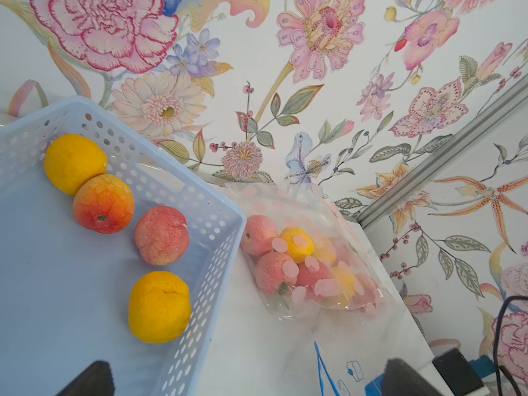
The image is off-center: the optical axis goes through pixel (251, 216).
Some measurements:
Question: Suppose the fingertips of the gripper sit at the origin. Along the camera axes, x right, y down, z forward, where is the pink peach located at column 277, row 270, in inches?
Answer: (1.6, 1.0, 12.5)

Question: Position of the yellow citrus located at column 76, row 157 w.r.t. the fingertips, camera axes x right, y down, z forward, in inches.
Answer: (-7.5, -4.2, 8.9)

